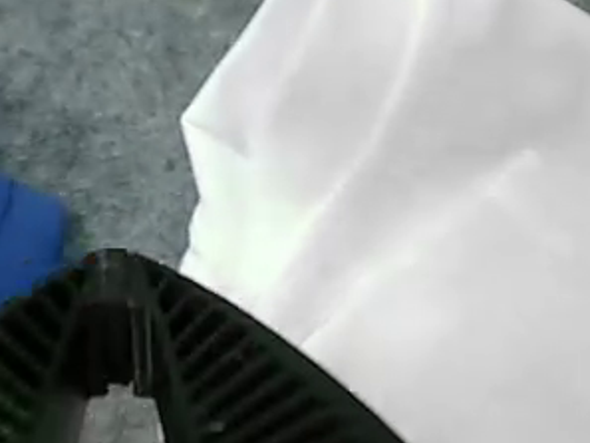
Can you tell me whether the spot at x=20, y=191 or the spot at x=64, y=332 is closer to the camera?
spot at x=64, y=332

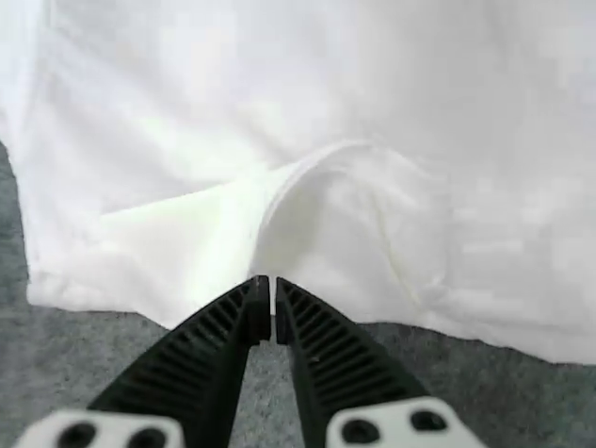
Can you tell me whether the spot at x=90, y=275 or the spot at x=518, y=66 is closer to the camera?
spot at x=90, y=275

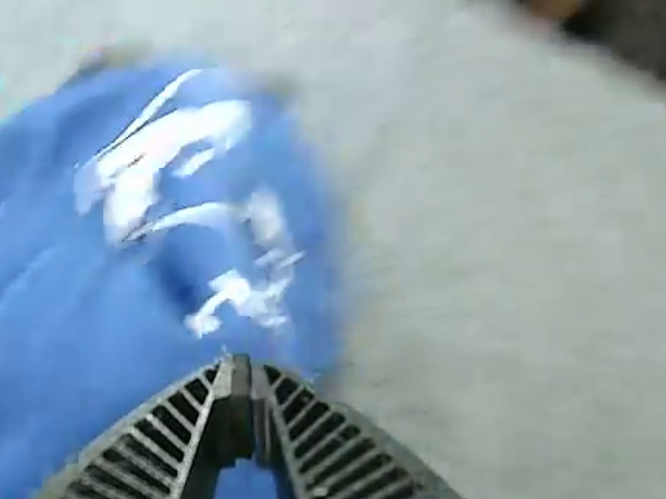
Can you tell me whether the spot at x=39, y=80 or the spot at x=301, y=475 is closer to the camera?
spot at x=301, y=475

